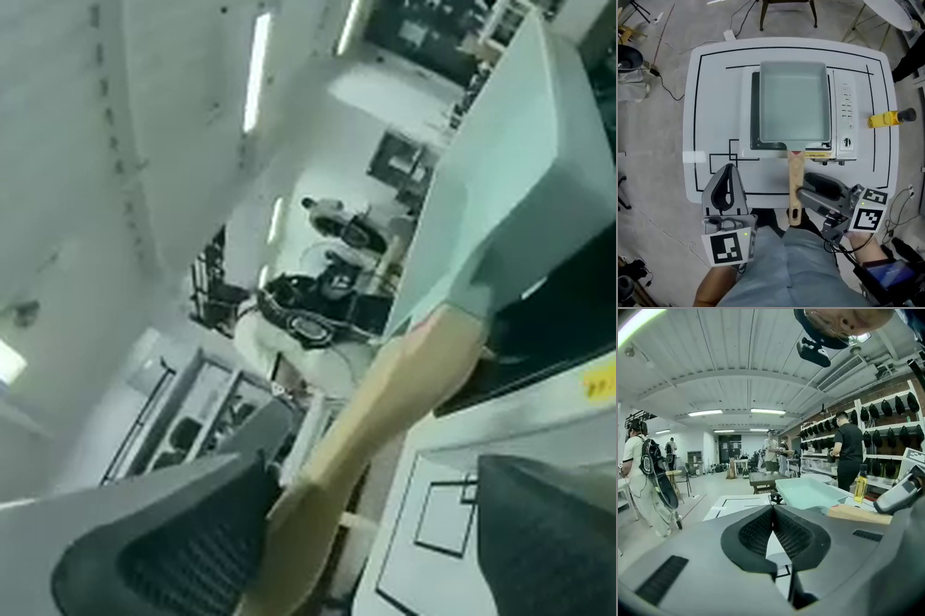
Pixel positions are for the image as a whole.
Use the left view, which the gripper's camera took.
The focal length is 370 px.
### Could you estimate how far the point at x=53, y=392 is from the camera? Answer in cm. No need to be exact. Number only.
339

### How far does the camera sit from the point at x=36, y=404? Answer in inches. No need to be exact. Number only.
125

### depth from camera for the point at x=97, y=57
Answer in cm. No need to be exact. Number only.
203

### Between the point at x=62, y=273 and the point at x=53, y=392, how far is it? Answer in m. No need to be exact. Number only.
1.31

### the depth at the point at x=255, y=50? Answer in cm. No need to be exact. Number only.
297

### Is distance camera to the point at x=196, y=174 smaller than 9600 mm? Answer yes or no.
Yes.

